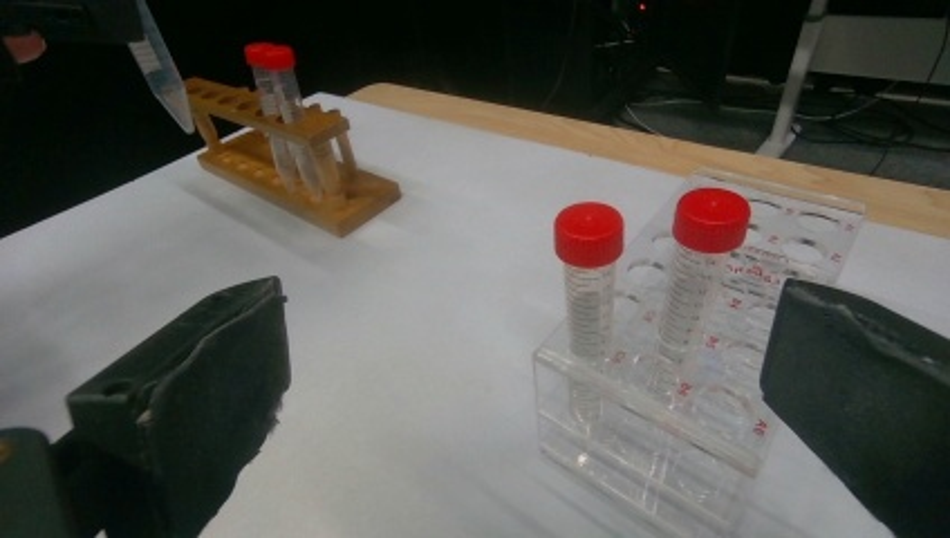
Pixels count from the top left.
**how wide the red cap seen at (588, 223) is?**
19 mm, roughly.

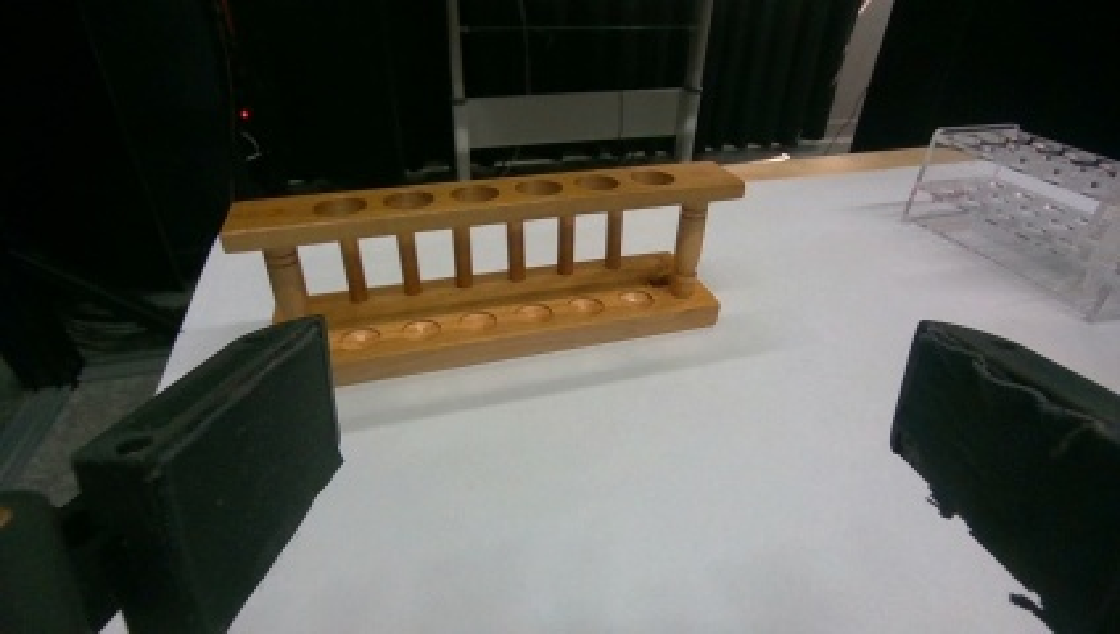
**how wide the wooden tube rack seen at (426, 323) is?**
89 mm, roughly.

